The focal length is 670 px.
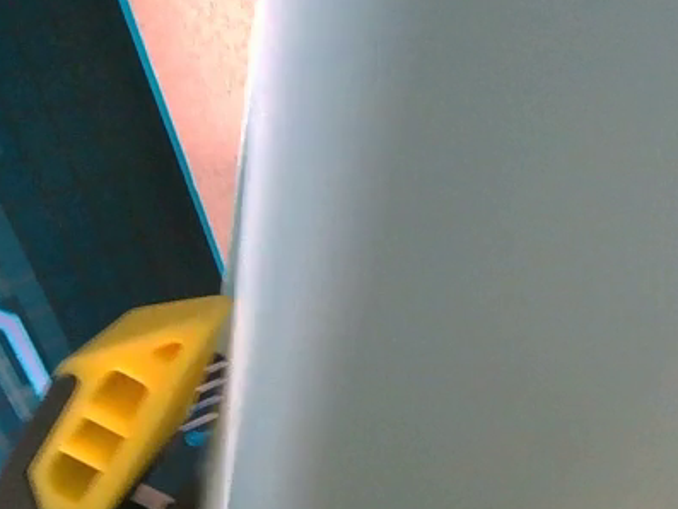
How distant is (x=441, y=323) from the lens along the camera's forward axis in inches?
2.46

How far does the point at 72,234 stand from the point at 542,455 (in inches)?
28.08

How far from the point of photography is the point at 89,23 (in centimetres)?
69.2

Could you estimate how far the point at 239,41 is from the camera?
387 mm

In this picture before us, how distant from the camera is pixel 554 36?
0.212 ft

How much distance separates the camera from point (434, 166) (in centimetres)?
6.4

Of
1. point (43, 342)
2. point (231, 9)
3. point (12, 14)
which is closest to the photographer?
point (231, 9)

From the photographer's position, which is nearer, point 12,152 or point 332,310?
point 332,310

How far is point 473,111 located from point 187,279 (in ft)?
2.372

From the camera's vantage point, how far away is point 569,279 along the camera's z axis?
0.201 ft

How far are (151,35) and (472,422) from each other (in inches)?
23.12

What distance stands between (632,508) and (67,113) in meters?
0.718

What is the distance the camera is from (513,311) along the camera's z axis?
0.061m

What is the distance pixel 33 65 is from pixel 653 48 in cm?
71.0

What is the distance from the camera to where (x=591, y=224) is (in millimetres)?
61

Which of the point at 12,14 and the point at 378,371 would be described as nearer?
the point at 378,371

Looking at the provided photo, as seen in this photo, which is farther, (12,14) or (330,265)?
(12,14)

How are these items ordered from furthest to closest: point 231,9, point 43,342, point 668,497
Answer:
1. point 43,342
2. point 231,9
3. point 668,497

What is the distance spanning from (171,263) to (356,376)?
712 mm

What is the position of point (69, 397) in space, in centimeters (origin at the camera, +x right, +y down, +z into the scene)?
(-6.2, 3.3, 15.7)

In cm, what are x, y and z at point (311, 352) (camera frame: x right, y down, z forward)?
(-0.3, 1.0, 6.8)

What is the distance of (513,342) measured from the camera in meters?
0.061

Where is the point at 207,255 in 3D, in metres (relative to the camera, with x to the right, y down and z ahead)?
(-0.146, 0.002, 0.768)
